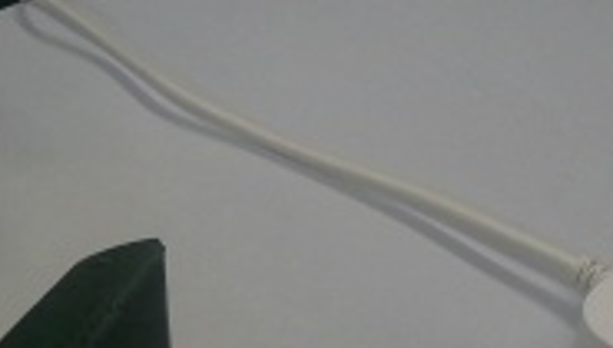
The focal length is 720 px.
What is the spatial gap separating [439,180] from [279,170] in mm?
81

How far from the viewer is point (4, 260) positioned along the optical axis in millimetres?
348

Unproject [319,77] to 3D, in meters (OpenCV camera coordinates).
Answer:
(0.008, -0.056, 0.438)

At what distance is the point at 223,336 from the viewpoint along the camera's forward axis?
11.44 inches

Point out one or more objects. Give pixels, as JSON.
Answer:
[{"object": "cable", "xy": [293, 147]}]

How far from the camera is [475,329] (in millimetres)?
275

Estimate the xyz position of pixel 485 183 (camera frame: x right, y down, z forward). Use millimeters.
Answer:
(85, 5, 341)

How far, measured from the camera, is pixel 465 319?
0.917ft

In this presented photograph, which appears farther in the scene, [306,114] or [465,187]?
[306,114]

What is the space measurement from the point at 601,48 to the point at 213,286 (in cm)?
26.6

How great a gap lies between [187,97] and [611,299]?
26.6 cm

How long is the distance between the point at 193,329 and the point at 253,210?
7.4 centimetres

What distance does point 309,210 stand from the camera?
13.54 inches

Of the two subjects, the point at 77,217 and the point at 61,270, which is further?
the point at 77,217

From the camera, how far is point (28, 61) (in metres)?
0.506

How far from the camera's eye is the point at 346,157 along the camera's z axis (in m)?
0.372

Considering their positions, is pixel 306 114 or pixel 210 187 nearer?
pixel 210 187

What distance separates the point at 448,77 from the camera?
1.370 ft
